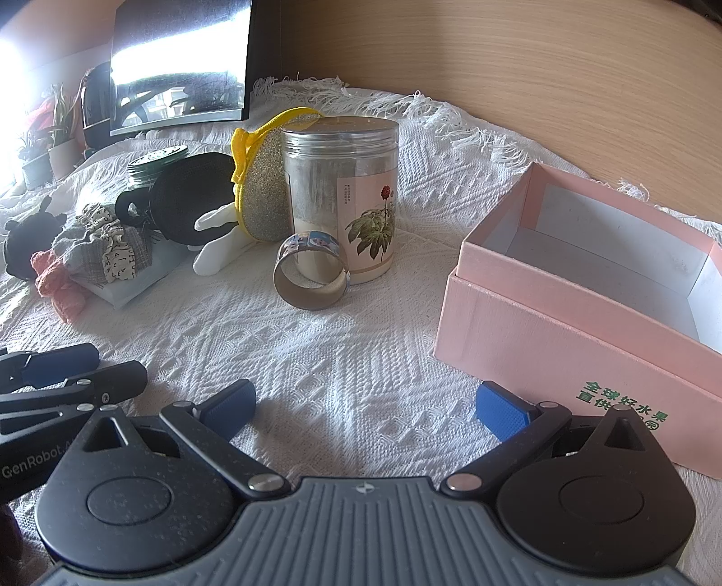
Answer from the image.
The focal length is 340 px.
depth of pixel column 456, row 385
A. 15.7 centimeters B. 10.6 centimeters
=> A. 15.7 centimeters
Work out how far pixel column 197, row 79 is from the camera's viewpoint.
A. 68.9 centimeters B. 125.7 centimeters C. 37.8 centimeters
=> C. 37.8 centimeters
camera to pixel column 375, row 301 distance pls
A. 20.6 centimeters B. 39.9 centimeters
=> A. 20.6 centimeters
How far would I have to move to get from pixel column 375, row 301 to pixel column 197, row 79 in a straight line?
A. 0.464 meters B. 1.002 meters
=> A. 0.464 meters
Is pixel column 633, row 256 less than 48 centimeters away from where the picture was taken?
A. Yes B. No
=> A. Yes
